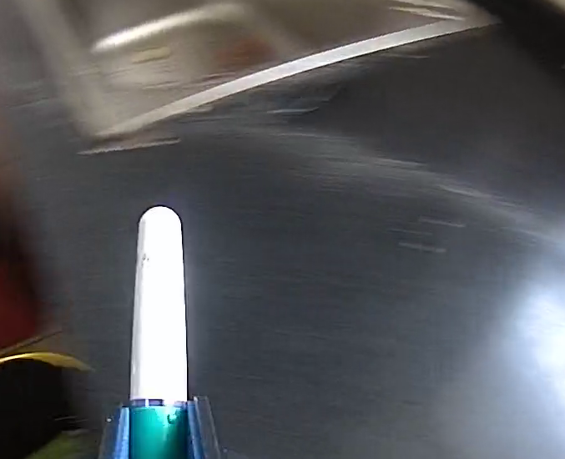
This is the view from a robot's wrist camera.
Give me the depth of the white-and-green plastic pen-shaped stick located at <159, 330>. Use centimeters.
11.9
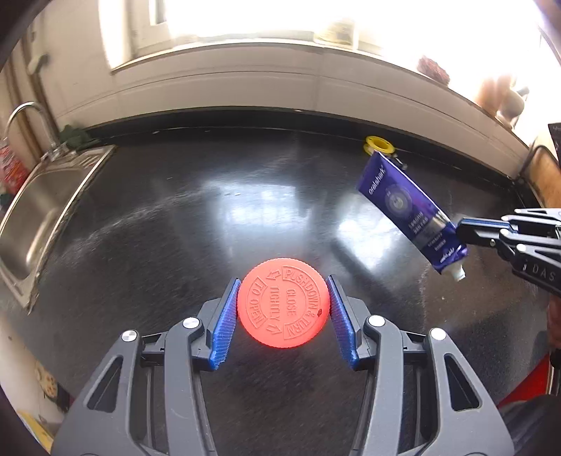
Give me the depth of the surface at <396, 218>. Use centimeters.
19.9
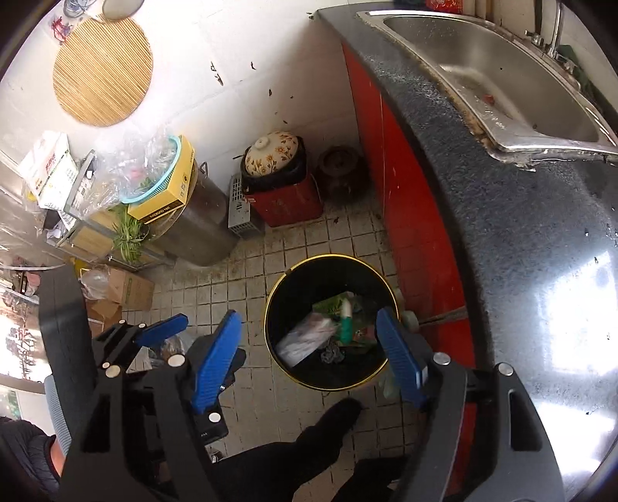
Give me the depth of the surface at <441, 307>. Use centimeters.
31.1
